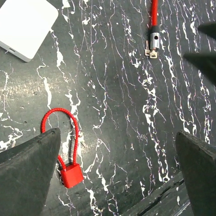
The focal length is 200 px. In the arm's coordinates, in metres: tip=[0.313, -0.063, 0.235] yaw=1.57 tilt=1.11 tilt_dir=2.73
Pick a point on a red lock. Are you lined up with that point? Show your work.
Red lock: at (71, 176)
Spot straight below the gripper: (34, 129)
Offset right in the image ≈ 0.057 m
Offset up in the image ≈ -0.080 m
Image right, in the arm's axes = (cos(yaw), sin(yaw)) = (cos(1.57), sin(1.57)) = (0.001, 1.000)
Image up, in the arm's axes = (-sin(yaw), cos(yaw)) = (-1.000, 0.001)
Move = offset right × image right + offset up × image up = 0.057 × (0.001, 1.000) + (-0.080) × (-1.000, 0.001) = (0.080, 0.057) m
Goal = tip + move = (0.313, -0.063) + (0.080, 0.057) = (0.393, -0.006) m
Length of the move = √(0.080² + 0.057²) = 0.098 m
Lined up (within 0.02 m)? 0.098 ≥ 0.02, so no
